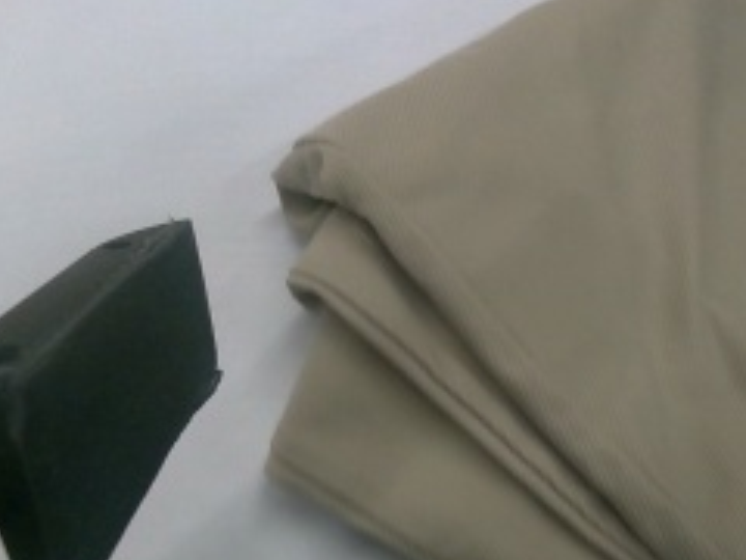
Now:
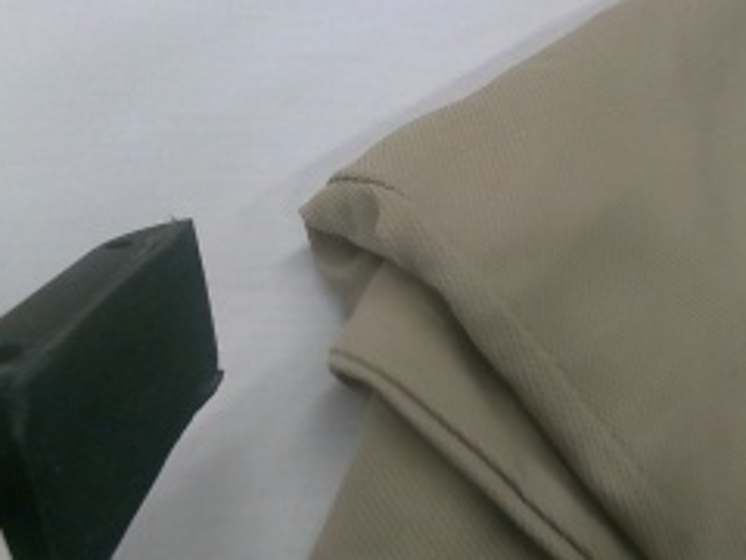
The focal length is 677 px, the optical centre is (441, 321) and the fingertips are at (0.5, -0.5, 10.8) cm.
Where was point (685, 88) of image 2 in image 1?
[593, 73]
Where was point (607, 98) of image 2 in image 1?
[525, 82]
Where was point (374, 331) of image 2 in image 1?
[327, 258]
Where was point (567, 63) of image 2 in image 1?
[494, 57]
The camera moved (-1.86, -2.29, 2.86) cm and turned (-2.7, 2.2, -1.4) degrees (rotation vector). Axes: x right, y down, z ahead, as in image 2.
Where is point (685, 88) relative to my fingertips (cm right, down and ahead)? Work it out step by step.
In image 1: (593, 73)
Lens distortion: small
Corrected for the turn = (593, 73) rotated by (2.7, -2.2, 1.4) degrees = (575, 42)
Shift in x = 575 − 685 = -110 px
Pixels from centre = 575 − 441 = 134 px
Depth = (focal length × move right − pixels from centre × move ahead) ÷ shift = (677 × (-1.86) − 134 × 2.86) ÷ (-110) = (-1259.22 − 383.24) ÷ (-110) = -1642.46 ÷ (-110) = 14.9 cm
Right of the camera = (x − centre x) × depth ÷ focal length = (685 − 441) × 14.9 ÷ 677 = 5.4 cm
Down from the camera = (y − centre y) × depth ÷ focal length = (88 − 321) × 14.9 ÷ 677 = -5.1 cm
From the fingertips = (right, down, depth) − fingertips = (5.4, -5.1, 14.9) − (0.5, -0.5, 10.8) = (4.9, -4.6, 4.1) cm
Would the fingertips close on that exact spot? no
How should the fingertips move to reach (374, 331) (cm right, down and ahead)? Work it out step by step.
In image 1: (327, 258)
Lens distortion: small
Corrected for the turn = (327, 258) rotated by (2.7, -2.2, 1.4) degrees = (301, 222)
Shift in y = 222 − 331 = -109 px
Pixels from centre = 222 − 321 = -99 px
Depth = (focal length × move down − pixels from centre × move ahead) ÷ shift = (677 × (-2.29) − (-99) × 2.86) ÷ (-109) = (-1550.33 − (-283.14)) ÷ (-109) = -1267.19 ÷ (-109) = 11.6 cm
Right of the camera = (x − centre x) × depth ÷ focal length = (374 − 441) × 11.6 ÷ 677 = -1.1 cm
Down from the camera = (y − centre y) × depth ÷ focal length = (331 − 321) × 11.6 ÷ 677 = 0.2 cm
From the fingertips = (right, down, depth) − fingertips = (-1.1, 0.2, 11.6) − (0.5, -0.5, 10.8) = (-1.6, 0.7, 0.8) cm
Would the fingertips close on that exact spot? maybe
